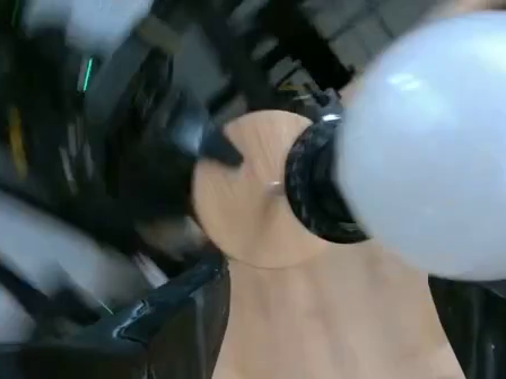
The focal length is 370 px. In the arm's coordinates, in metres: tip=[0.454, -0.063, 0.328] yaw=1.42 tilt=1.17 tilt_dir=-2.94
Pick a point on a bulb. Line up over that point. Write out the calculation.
Bulb: pixel (487, 146)
Going straight down, the gripper lands: right of the image
Gap right in the image ≈ 0.051 m, after correcting for the viewing angle (in raw pixels, the point is left of the landing spot)
Gap up in the image ≈ -0.003 m
Image right, in the arm's axes = (cos(yaw), sin(yaw)) = (cos(1.42), sin(1.42)) = (0.150, 0.989)
Image up, in the arm's axes = (-sin(yaw), cos(yaw)) = (-0.989, 0.150)
Move = gap right · image right + gap up · image up = 0.051 · (0.150, 0.989) + (-0.003) · (-0.989, 0.150) = (0.011, 0.050) m
Goal = tip + move = (0.454, -0.063) + (0.011, 0.050) = (0.465, -0.013) m
Length of the move = √(0.011² + 0.050²) = 0.051 m
Lined up already (within 0.02 m)? 0.051 ≥ 0.02, so no
